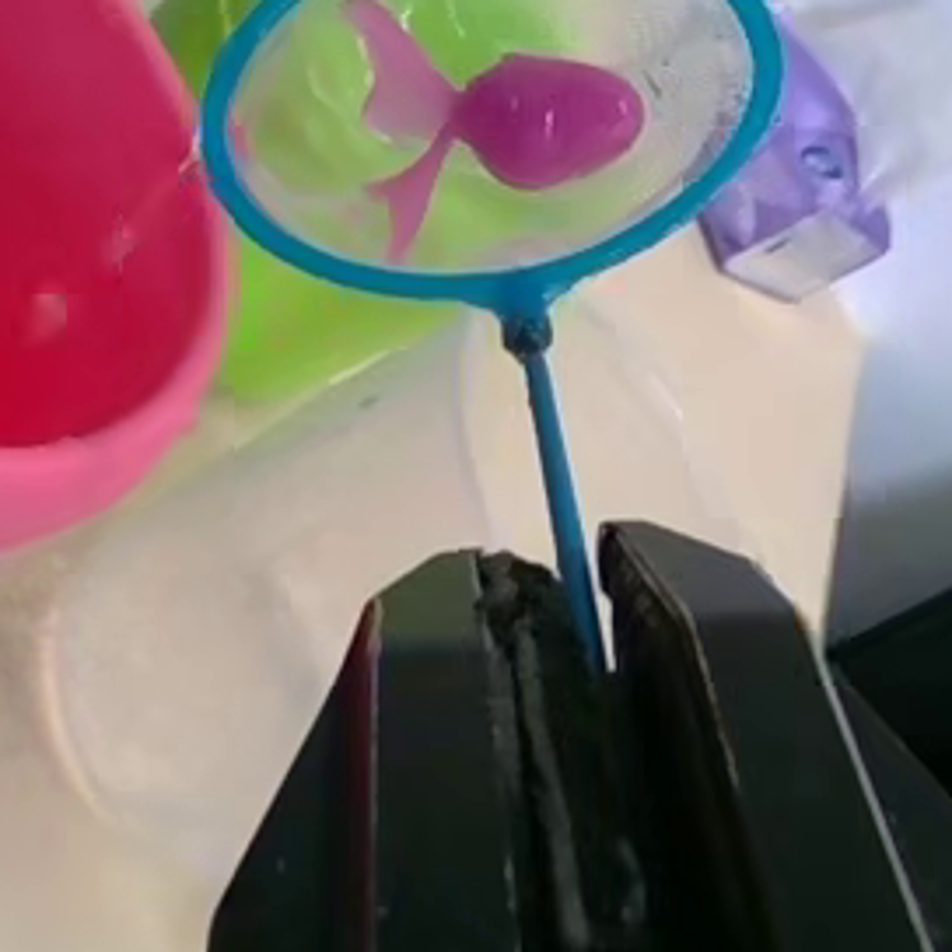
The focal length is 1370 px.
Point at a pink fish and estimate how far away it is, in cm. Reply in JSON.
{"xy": [547, 124], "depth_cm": 17.5}
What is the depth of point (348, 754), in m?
0.07
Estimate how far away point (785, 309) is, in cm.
69.5
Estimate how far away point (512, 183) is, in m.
0.17
